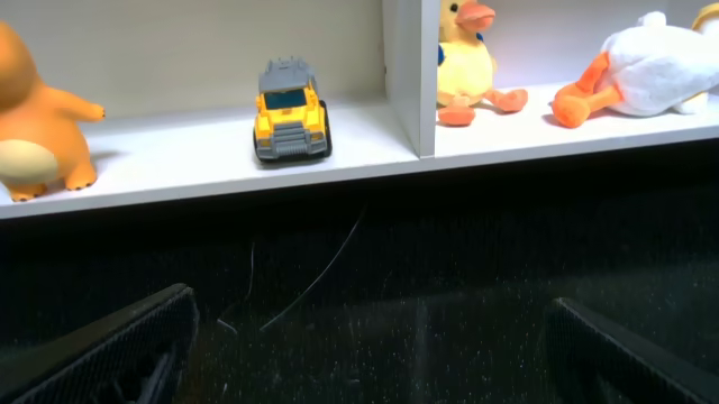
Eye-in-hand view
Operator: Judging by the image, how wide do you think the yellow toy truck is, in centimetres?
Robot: 5.3 centimeters
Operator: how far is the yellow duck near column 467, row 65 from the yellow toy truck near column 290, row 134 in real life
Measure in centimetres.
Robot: 18.3 centimeters
